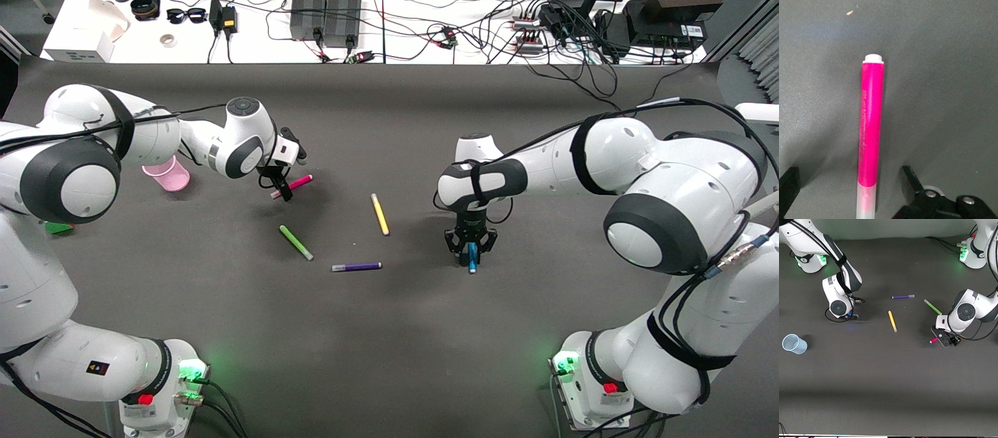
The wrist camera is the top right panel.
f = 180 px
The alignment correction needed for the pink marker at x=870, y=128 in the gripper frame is 2 centimeters to the right and 5 centimeters up.
